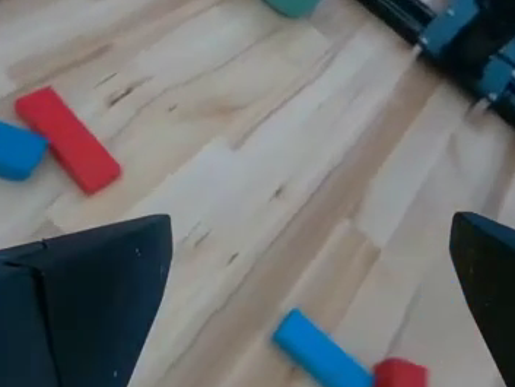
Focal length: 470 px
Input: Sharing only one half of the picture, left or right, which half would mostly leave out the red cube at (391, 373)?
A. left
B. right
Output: A
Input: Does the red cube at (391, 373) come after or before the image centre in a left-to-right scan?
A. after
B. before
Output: A
